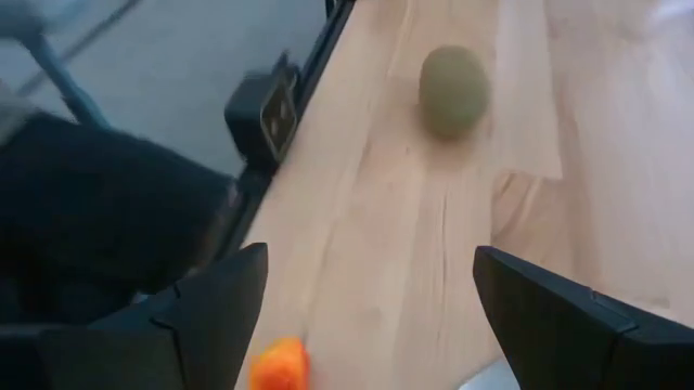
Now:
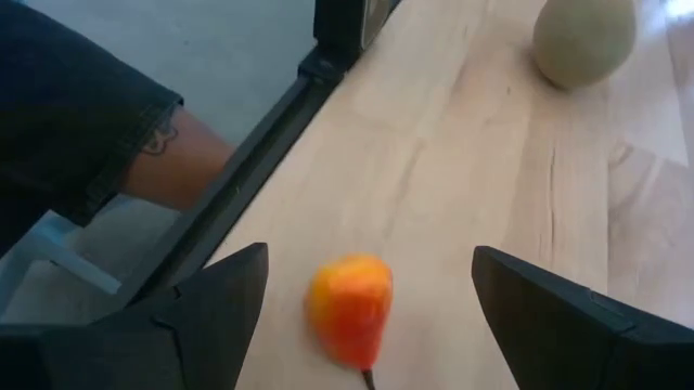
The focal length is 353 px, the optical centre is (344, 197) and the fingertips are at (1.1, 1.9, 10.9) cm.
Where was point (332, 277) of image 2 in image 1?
[257, 363]
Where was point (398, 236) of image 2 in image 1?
[322, 303]
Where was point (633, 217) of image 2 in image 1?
[514, 239]
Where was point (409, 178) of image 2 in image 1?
[328, 254]
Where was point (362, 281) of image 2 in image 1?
[275, 363]
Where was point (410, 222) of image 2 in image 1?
[331, 288]
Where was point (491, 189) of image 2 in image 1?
[394, 244]
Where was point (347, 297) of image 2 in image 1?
[266, 377]
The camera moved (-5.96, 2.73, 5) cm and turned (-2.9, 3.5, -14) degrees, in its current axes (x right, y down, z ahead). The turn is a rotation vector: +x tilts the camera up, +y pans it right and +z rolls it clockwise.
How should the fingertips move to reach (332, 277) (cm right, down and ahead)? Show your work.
Same point in image 1: (257, 363)
Lens distortion: small
Without the rotation = (257, 363) rotated by (2.9, -3.5, 14) degrees = (200, 317)
Shift in x = 200 - 332 = -132 px
Pixels from centre = 200 - 344 = -144 px
Depth = (focal length * move right - pixels from centre * move ahead) / shift = (353 * (-5.96) - (-144) * 5) / (-132) = (-2103.88 - (-720)) / (-132) = -1383.88 / (-132) = 10.5 cm
Right of the camera = (x - centre x) * depth / focal length = (332 - 344) * 10.5 / 353 = -0.4 cm
Down from the camera = (y - centre y) * depth / focal length = (277 - 197) * 10.5 / 353 = 2.4 cm
From the fingertips = (right, down, depth) - fingertips = (-0.4, 2.4, 10.5) - (1.1, 1.9, 10.9) = (-1.5, 0.5, -0.4) cm
Is that point where the fingertips would close? yes
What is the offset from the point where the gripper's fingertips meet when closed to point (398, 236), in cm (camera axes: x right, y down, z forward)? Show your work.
Same point in image 1: (322, 303)
Lens distortion: small
Without the rotation = (322, 303) rotated by (2.9, -3.5, 14) degrees = (278, 274)
Shift in x = 278 - 398 = -120 px
Pixels from centre = 278 - 344 = -66 px
Depth = (focal length * move right - pixels from centre * move ahead) / shift = (353 * (-5.96) - (-66) * 5) / (-120) = (-2103.88 - (-330)) / (-120) = -1773.88 / (-120) = 14.8 cm
Right of the camera = (x - centre x) * depth / focal length = (398 - 344) * 14.8 / 353 = 2.3 cm
Down from the camera = (y - centre y) * depth / focal length = (236 - 197) * 14.8 / 353 = 1.6 cm
From the fingertips = (right, down, depth) - fingertips = (2.3, 1.6, 14.8) - (1.1, 1.9, 10.9) = (1.2, -0.3, 3.9) cm
Is that point where the fingertips would close? no
